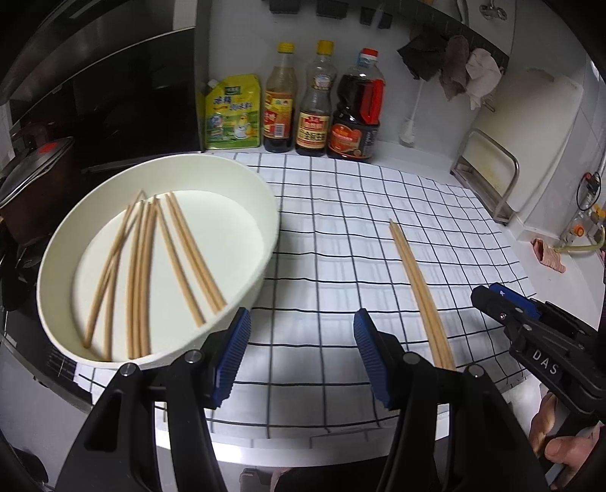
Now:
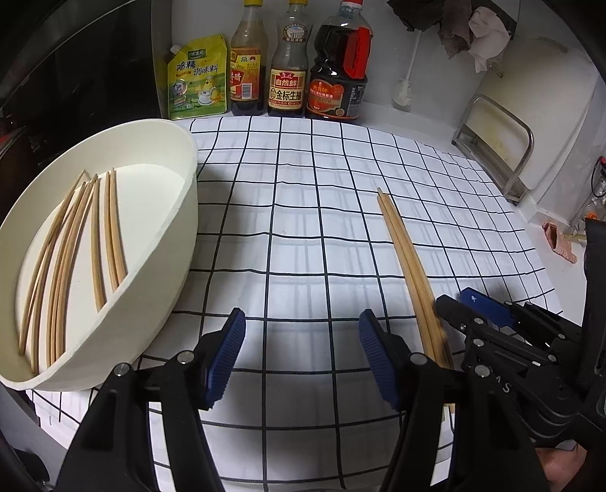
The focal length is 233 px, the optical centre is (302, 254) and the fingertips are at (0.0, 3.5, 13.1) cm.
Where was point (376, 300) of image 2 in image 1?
[392, 300]
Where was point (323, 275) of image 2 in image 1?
[355, 282]
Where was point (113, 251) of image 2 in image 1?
[197, 264]
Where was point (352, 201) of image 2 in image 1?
[370, 230]
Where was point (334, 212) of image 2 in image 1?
[359, 237]
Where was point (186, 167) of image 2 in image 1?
[246, 198]
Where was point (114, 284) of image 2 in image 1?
[207, 294]
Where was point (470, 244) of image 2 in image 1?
[461, 260]
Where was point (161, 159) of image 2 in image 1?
[221, 189]
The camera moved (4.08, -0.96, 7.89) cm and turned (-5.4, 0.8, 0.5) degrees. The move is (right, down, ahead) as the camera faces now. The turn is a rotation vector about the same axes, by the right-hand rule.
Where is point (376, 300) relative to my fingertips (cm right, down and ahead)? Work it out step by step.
Match in image 1: (392, 300)
Lens distortion: small
Without the rotation = (392, 300) rotated by (5.4, -0.8, -0.5) degrees = (387, 277)
Parallax in y = 277 - 300 = -23 px
Pixels from centre = 277 - 254 = 23 px
Depth = (focal length * move down - pixels from centre * move ahead) / parallax = (233 * (-0.96) - 23 * 7.89) / (-23) = (-223.68 - 181.47) / (-23) = -405.15 / (-23) = 17.6 cm
Right of the camera ≈ 5.9 cm
Down from the camera ≈ 3.7 cm
Offset = (right, down, depth) - fingertips = (5.9, 3.7, 17.6) - (0.0, 3.5, 13.1) = (5.9, 0.2, 4.5) cm
Between the fingers? no
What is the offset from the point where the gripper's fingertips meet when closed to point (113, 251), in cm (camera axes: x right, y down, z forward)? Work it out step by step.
Match in image 1: (197, 264)
Lens distortion: too large to triangulate
Estimated depth ≈ 14.8 cm
Right of the camera ≈ -15.9 cm
Down from the camera ≈ -0.3 cm
Offset = (right, down, depth) - fingertips = (-15.9, -0.3, 14.8) - (0.0, 3.5, 13.1) = (-15.9, -3.8, 1.7) cm
Between the fingers? no
